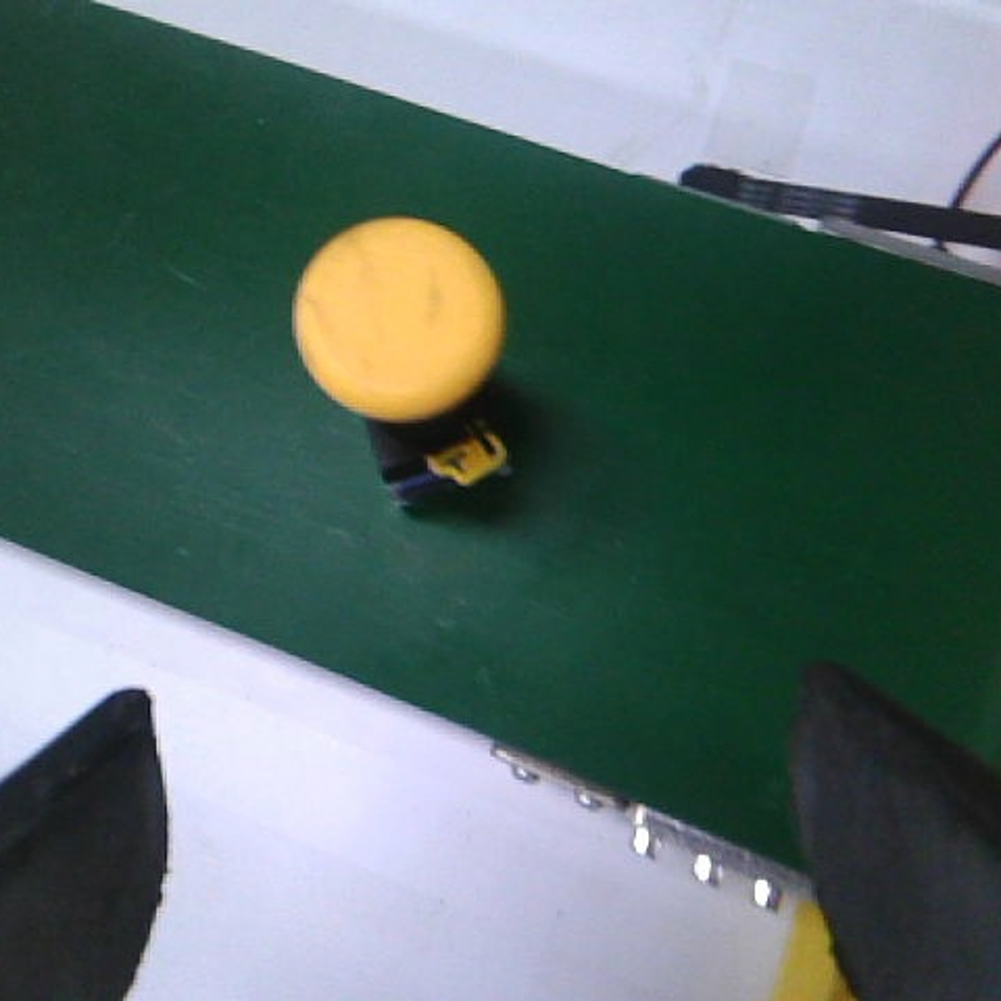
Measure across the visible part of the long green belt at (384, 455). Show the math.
Real span: about 14.5 cm
Opposite edges: (320, 662), (487, 131)
Span in the image = sqrt((487 - 320)^2 + (662 - 131)^2) = 557 px
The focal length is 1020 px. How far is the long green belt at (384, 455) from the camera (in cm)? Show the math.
Depth = focal length * real span / span in the image = 1020 * 14.5 / 557 = 26.6 cm
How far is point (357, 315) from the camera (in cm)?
18.3
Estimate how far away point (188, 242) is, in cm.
27.0
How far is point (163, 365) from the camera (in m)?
0.262
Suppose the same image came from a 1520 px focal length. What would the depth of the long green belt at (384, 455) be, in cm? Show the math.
Depth = focal length * real span / span in the image = 1520 * 14.5 / 557 = 39.6 cm
